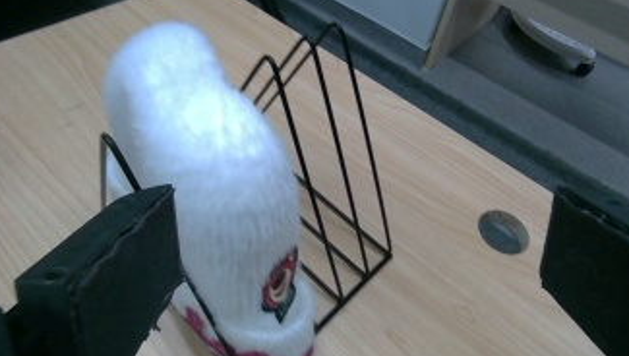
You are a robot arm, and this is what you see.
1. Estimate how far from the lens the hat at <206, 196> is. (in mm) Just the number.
189
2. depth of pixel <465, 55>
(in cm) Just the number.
160.9
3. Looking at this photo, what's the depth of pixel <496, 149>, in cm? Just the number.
133.7
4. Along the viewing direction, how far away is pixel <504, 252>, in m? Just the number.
0.381
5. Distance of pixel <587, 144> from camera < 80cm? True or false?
false
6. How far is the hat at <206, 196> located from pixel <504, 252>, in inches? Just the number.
11.8
